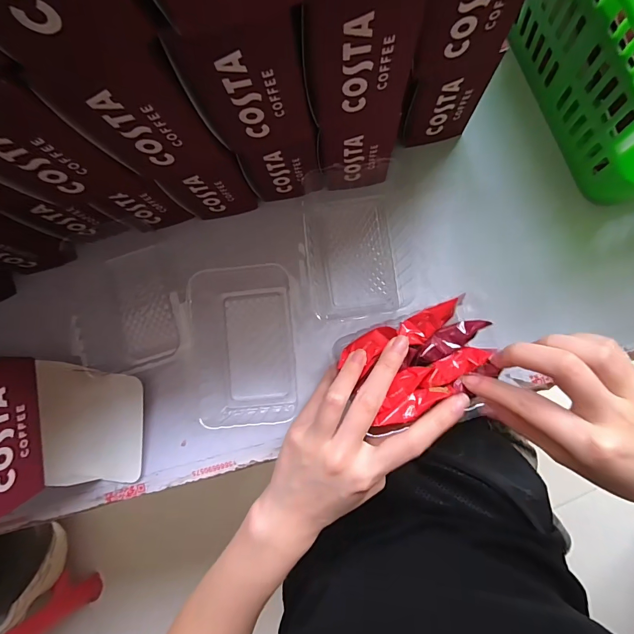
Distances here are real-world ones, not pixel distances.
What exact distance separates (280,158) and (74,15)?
0.471 ft

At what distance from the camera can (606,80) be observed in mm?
234

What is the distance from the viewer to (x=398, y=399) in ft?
0.853

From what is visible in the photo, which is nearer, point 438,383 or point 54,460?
point 438,383

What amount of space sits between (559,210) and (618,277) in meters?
0.071

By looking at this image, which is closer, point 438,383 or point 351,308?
point 438,383

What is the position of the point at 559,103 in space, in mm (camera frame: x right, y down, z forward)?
(188, -166, 286)

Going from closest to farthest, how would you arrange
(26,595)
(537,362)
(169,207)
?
1. (537,362)
2. (169,207)
3. (26,595)

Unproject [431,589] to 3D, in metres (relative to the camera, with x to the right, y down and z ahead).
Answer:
(0.088, 0.210, 0.285)

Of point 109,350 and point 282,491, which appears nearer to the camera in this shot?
point 282,491

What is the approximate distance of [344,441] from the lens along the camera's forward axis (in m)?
0.239

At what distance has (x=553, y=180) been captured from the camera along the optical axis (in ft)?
1.012

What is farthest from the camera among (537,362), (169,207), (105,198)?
(169,207)

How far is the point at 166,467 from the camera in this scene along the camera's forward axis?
30.9 cm

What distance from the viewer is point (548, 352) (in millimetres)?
209

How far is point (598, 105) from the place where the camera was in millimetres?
249

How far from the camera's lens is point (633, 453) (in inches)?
7.97

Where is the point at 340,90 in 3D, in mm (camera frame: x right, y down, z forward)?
(13, -120, 196)

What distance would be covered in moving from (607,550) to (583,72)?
1.474m

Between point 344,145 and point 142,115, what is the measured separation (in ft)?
0.422

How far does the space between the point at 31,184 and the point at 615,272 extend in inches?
16.33

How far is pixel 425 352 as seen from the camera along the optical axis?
257 millimetres

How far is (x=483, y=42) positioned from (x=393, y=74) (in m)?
0.063
